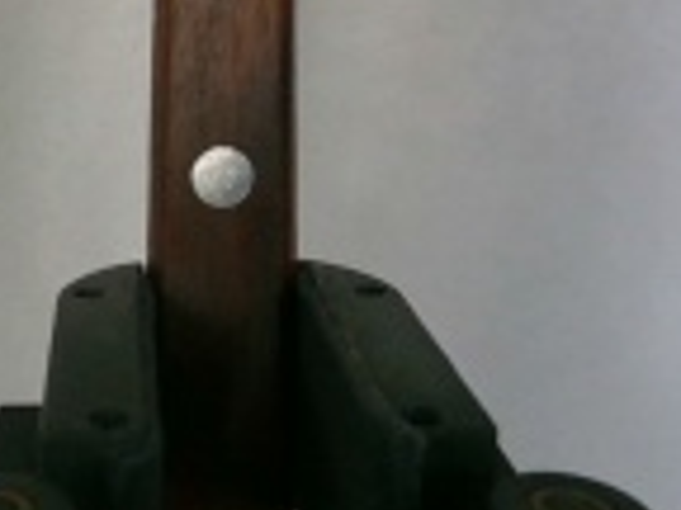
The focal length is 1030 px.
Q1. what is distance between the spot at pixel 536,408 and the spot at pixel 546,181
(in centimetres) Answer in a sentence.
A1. A string stretched from the spot at pixel 536,408 to the spot at pixel 546,181 would measure 3.4 cm.

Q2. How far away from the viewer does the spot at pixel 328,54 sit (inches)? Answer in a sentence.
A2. From where the picture was taken, the spot at pixel 328,54 is about 6.0 in away.

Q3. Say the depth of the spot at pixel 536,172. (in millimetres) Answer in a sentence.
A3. The distance from the camera to the spot at pixel 536,172 is 163 mm.

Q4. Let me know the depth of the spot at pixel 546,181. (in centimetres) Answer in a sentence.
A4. Along the camera's viewing axis, the spot at pixel 546,181 is 16.3 cm out.

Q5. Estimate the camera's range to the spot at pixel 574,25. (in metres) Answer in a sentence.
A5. From the viewpoint of this photo, the spot at pixel 574,25 is 0.164 m away.

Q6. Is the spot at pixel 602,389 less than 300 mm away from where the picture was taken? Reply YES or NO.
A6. YES.

